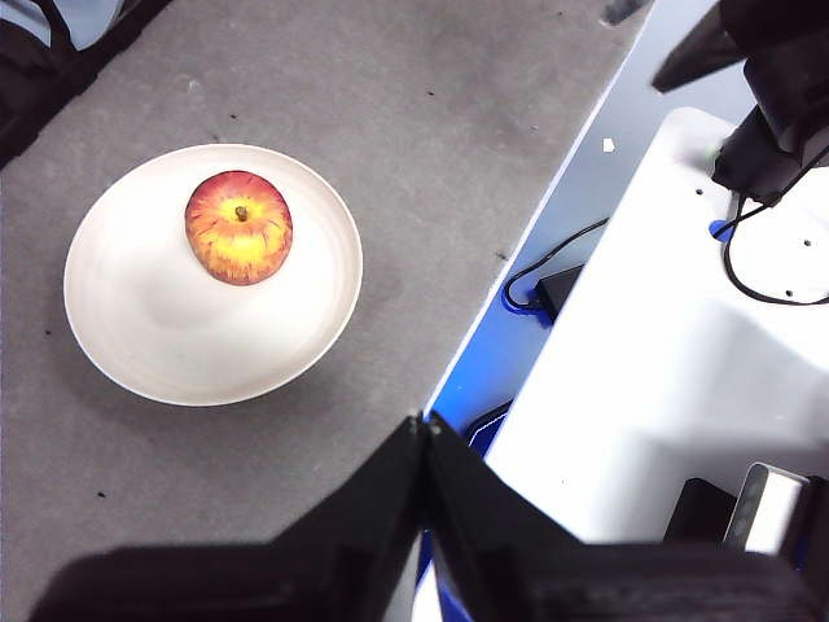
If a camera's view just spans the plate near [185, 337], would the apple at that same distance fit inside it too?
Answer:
yes
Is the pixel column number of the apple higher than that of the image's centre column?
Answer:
no
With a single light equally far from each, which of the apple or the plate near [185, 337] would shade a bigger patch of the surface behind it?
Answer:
the plate
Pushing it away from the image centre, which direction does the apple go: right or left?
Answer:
left
